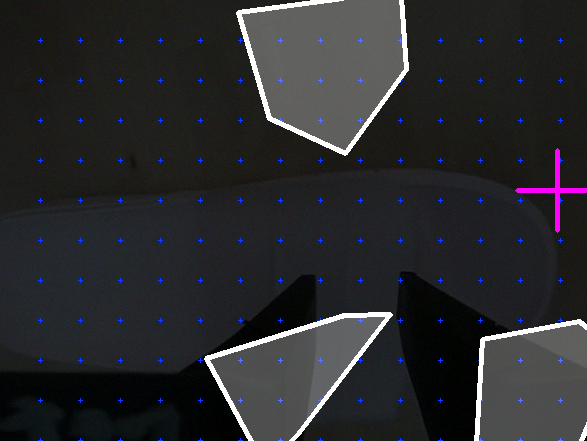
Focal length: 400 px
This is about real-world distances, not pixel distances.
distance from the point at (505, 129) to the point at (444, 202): 4 cm.
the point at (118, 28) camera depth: 18 cm.
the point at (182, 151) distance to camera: 18 cm.
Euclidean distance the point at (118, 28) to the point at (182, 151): 6 cm.
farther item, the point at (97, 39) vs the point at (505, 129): The point at (97, 39).
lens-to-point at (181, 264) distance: 18 cm.
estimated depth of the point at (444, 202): 15 cm.
